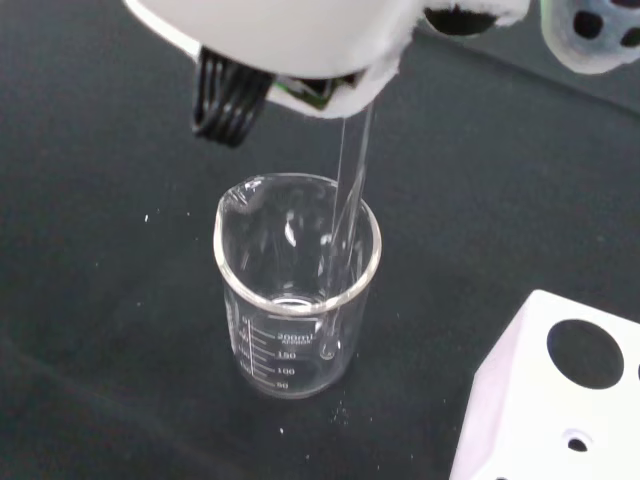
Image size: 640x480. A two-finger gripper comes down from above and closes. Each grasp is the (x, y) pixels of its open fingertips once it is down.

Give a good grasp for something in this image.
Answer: [[192, 268], [395, 277]]

